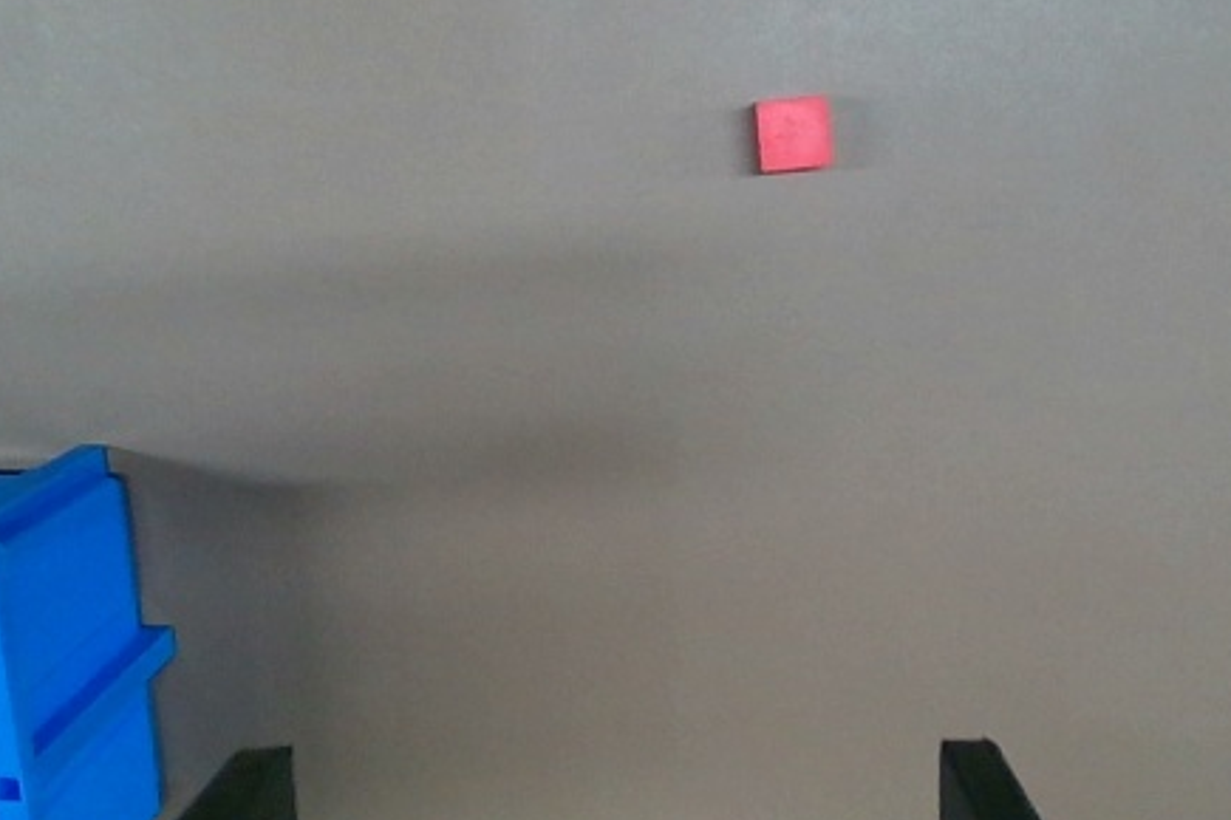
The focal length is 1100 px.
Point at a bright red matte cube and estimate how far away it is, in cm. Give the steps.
Pixel: (793, 128)
Endpoints: (756, 134), (830, 134)
Size in the image = 830 - 756 = 74 px
True size ≈ 3.7 cm
Distance from the camera = focal length · true size / size in the image = 1100 · 3.7 / 74 = 55.0 cm
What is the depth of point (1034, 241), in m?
0.58
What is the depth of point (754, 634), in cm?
64.7
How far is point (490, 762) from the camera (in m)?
0.68
